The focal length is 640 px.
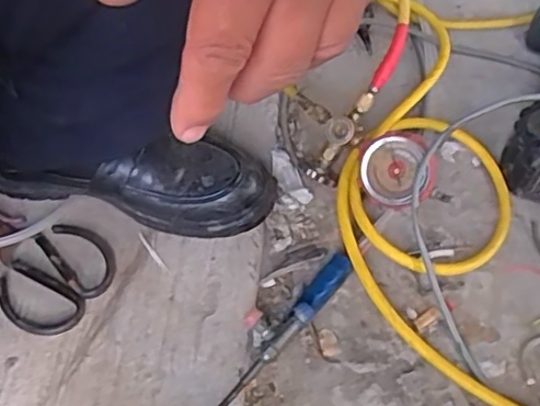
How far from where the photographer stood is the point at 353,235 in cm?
61.3

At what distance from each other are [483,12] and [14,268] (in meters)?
0.636

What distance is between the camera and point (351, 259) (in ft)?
1.981

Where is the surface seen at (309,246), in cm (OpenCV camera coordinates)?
(3.8, 4.2, 63.3)

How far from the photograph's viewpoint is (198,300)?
586 mm

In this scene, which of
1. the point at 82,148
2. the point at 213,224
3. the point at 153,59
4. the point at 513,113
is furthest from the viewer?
the point at 513,113

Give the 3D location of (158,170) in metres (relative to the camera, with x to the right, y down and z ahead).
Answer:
(-0.101, -0.029, 0.583)

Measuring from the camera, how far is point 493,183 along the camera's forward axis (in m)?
0.669

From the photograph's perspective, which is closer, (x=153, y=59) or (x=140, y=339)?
(x=153, y=59)

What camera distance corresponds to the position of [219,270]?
60.1 centimetres

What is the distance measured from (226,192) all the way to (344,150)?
0.481ft

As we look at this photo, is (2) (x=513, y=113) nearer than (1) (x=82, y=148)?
No

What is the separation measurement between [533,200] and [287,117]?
0.878 feet

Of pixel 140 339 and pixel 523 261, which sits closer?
pixel 140 339

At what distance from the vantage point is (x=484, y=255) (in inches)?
23.98

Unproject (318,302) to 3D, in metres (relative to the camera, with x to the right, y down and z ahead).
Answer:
(0.042, 0.087, 0.575)

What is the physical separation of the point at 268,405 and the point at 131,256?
187mm

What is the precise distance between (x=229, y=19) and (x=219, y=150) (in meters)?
0.392

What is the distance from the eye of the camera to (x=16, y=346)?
1.852ft

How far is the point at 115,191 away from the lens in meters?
0.581

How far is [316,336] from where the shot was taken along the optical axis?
1.936 ft

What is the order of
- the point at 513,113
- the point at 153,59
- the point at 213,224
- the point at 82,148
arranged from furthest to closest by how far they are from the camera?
1. the point at 513,113
2. the point at 213,224
3. the point at 82,148
4. the point at 153,59

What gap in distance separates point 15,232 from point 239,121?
0.838 feet
